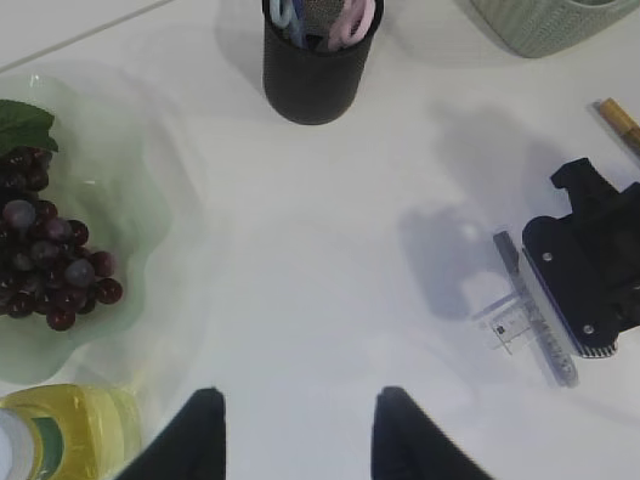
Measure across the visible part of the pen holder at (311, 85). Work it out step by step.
Actual size ≈ 7.7 cm
Opposite edges: (264, 62), (364, 62)
Size in the image = 364 − 264 = 100 px
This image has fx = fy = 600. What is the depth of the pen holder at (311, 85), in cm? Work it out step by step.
Distance = focal length × actual size ÷ size in the image = 600 × 7.7 ÷ 100 = 46.2 cm
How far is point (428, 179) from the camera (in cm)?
49.6
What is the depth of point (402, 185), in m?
0.49
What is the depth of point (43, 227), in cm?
39.2
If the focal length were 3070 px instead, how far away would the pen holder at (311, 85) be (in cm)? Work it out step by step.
Distance = focal length × actual size ÷ size in the image = 3070 × 7.7 ÷ 100 = 236.4 cm
